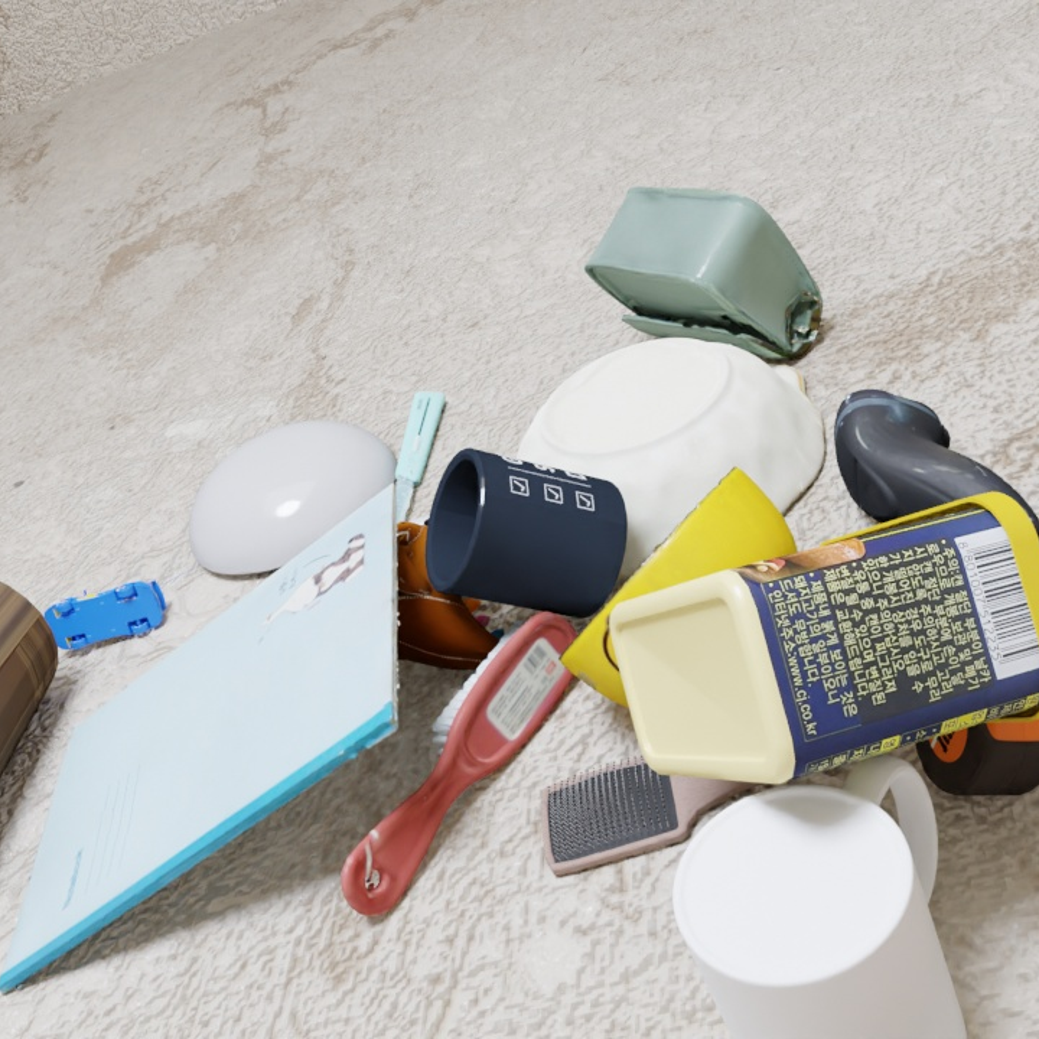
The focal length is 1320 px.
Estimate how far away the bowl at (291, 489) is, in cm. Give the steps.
Edges: (197, 563), (374, 434)
Real size across the line of sight ≈ 14.5 cm
Size in the image = √((374 - 197)² + (563 - 434)²) = 219 px
Depth = focal length × real size / size in the image = 1320 × 14.5 / 219 = 87.4 cm
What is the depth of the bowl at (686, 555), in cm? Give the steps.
Edges: (587, 684), (770, 500)
Real size across the line of sight ≈ 11.5 cm
Size in the image = √((770 - 587)² + (684 - 500)²) = 260 px
Depth = focal length × real size / size in the image = 1320 × 11.5 / 260 = 58.4 cm
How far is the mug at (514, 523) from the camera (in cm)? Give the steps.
Edges: (430, 514), (624, 559)
Real size across the line of sight ≈ 10.0 cm
Size in the image = √((624 - 430)² + (559 - 514)²) = 199 px
Depth = focal length × real size / size in the image = 1320 × 10.0 / 199 = 66.3 cm
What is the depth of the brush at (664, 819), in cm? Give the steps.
Edges: (545, 849), (758, 788)
Real size across the line of sight ≈ 9.4 cm
Size in the image = √((758 - 545)² + (849 - 788)²) = 222 px
Depth = focal length × real size / size in the image = 1320 × 9.4 / 222 = 55.9 cm
